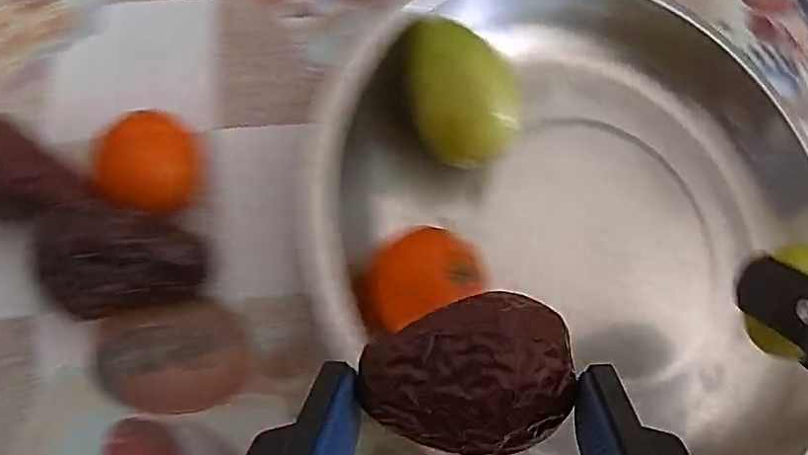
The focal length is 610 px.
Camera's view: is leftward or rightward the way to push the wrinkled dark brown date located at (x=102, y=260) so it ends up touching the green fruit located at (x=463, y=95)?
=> rightward
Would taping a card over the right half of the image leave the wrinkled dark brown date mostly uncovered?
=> yes
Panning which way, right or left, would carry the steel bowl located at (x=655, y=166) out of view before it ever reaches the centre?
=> left
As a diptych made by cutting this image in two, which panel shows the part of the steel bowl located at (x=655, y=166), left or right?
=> right
